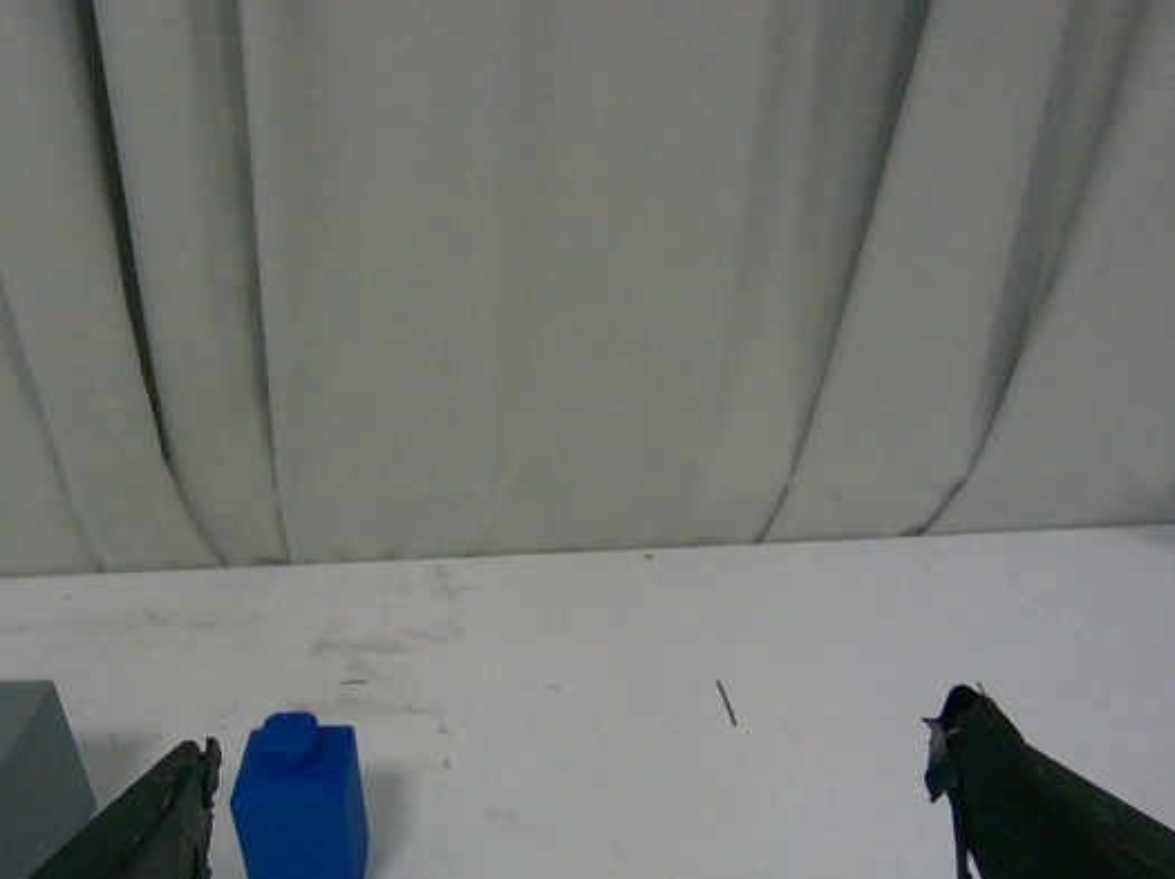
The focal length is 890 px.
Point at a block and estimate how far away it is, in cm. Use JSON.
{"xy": [298, 806], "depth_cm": 34.5}
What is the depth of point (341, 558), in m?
0.63
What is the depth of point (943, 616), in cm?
56.1
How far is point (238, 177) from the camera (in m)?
0.46
